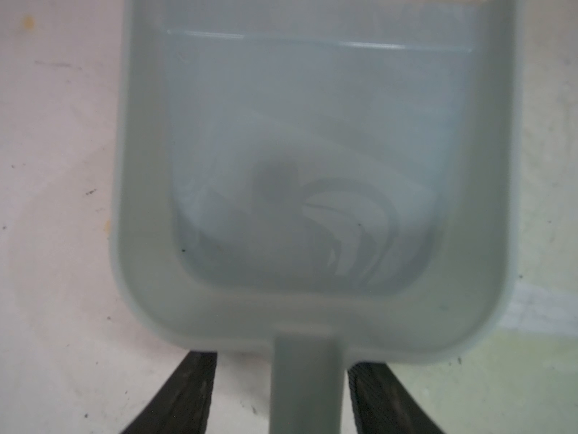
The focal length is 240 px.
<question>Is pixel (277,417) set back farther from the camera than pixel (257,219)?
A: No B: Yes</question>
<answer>A</answer>
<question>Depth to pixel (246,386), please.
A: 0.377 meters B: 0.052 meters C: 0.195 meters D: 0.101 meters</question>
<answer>D</answer>
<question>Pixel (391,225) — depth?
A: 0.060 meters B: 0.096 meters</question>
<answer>B</answer>
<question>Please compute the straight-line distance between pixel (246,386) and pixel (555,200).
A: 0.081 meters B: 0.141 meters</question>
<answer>B</answer>
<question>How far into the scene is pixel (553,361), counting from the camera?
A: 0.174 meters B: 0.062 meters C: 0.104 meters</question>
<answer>C</answer>
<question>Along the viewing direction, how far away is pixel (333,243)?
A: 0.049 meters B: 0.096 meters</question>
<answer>B</answer>
